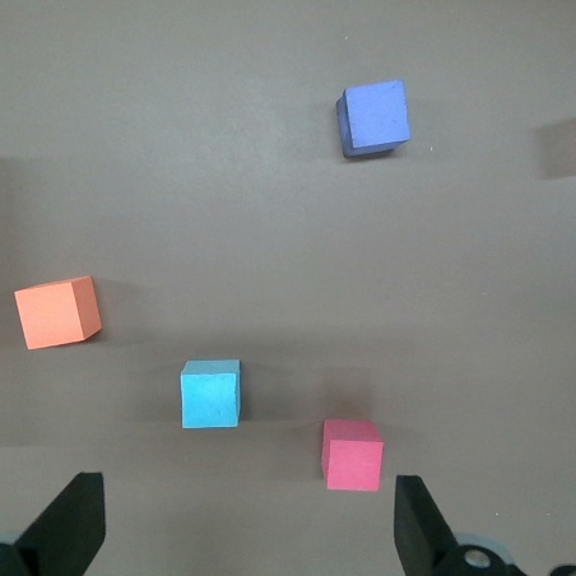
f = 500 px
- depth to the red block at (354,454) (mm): 542
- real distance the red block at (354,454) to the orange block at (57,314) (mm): 349
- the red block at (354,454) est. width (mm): 66
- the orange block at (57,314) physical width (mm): 78
